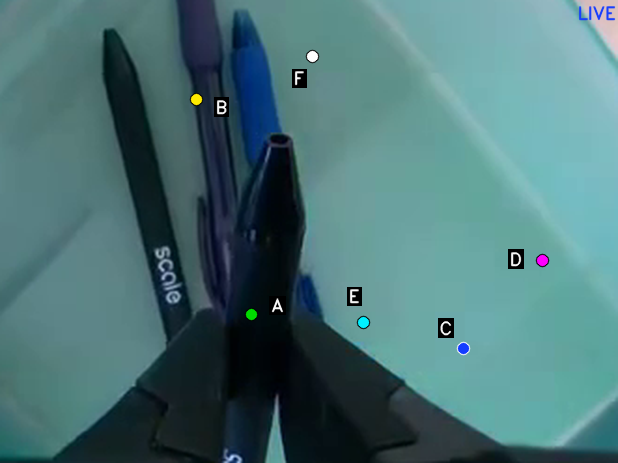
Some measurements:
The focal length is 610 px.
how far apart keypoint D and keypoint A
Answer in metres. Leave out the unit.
0.156
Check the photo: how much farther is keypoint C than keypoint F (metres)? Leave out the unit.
0.037
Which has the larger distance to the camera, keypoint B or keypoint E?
keypoint E
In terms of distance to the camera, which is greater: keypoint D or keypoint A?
keypoint D
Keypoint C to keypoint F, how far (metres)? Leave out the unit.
0.113
